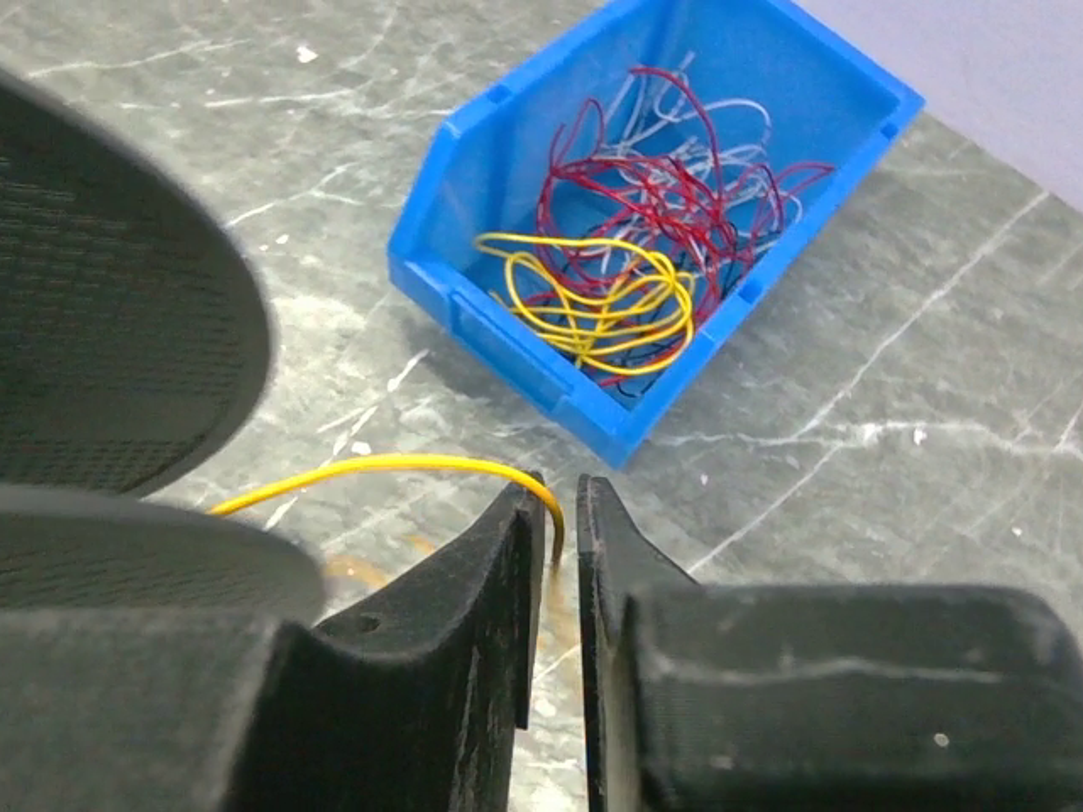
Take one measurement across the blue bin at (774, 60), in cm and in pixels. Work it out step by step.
True span ≈ 15.2 cm
Opposite edges: (511, 71), (770, 288)
Span in the image = √((770 - 511)² + (288 - 71)²) = 338 px
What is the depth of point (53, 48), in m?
0.415
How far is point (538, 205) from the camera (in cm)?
41.3
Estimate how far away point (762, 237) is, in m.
0.431
